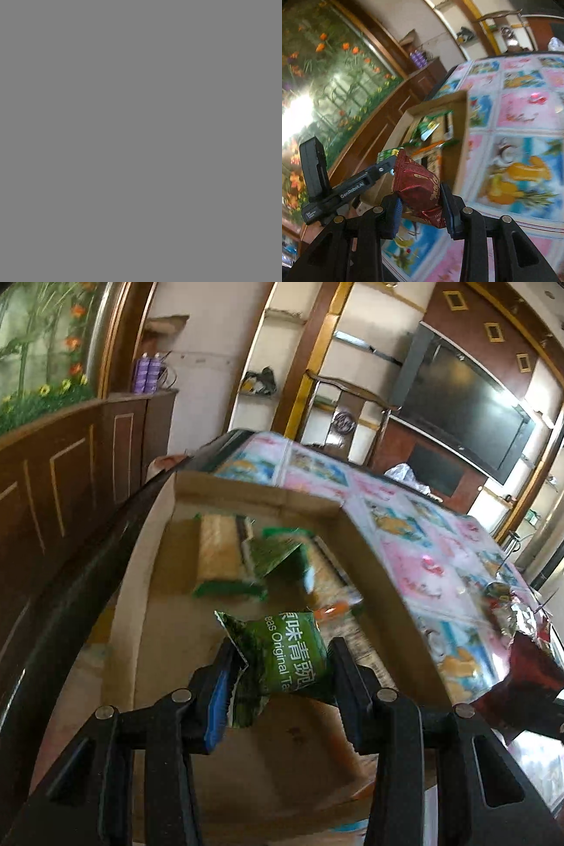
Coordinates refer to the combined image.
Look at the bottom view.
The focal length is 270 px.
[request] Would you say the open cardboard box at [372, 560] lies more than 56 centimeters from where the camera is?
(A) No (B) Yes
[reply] A
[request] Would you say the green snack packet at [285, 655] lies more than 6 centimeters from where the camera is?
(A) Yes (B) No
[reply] A
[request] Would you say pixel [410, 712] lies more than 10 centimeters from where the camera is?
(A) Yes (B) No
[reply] B
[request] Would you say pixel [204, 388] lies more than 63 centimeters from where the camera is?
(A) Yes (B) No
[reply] A
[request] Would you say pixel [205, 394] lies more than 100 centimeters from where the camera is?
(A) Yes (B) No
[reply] A
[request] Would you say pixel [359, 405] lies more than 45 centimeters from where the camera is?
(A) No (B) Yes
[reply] B
